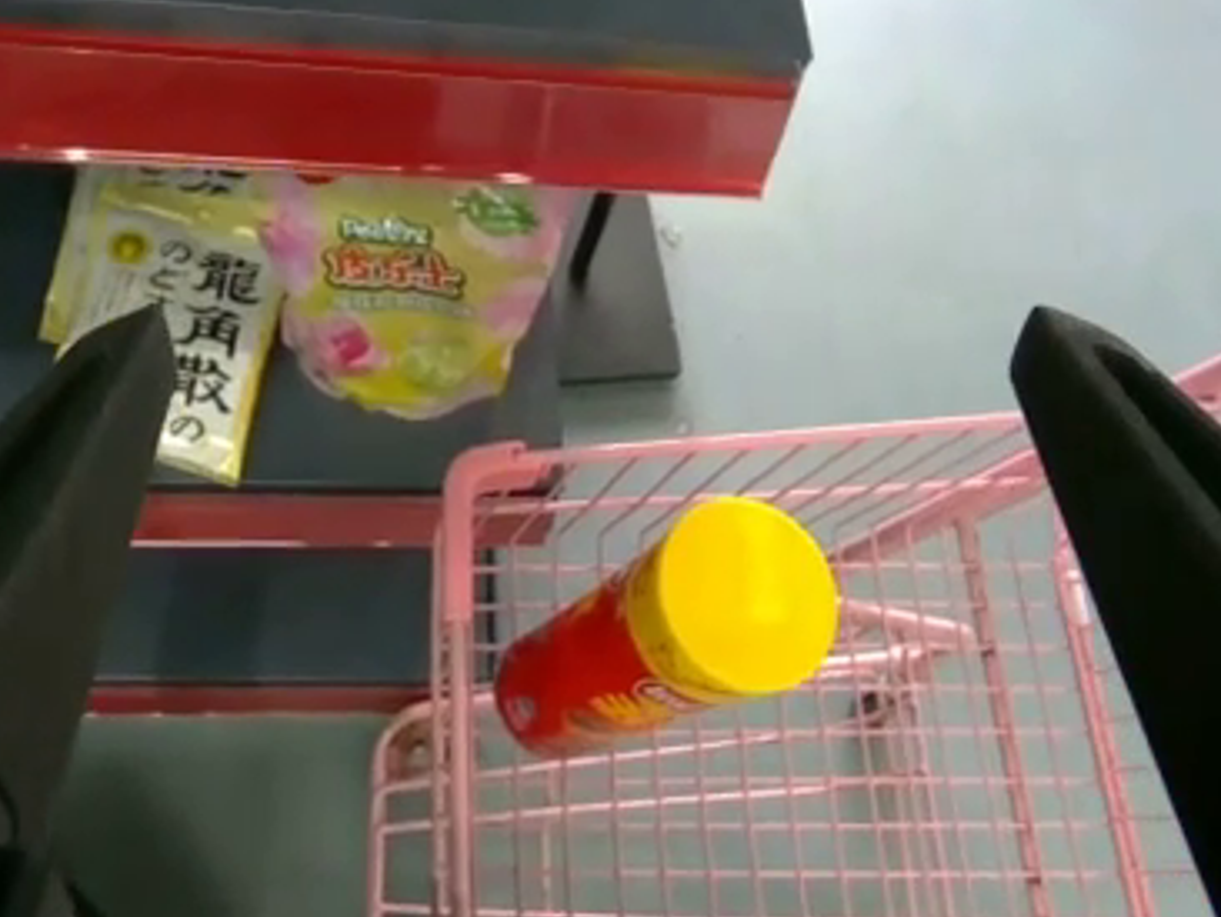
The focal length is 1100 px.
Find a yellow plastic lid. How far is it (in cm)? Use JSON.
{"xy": [748, 595], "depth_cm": 38.1}
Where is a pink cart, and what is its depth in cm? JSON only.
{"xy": [912, 811], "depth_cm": 112.7}
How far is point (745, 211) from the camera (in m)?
1.468
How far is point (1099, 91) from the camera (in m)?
1.637
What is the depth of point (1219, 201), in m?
1.587
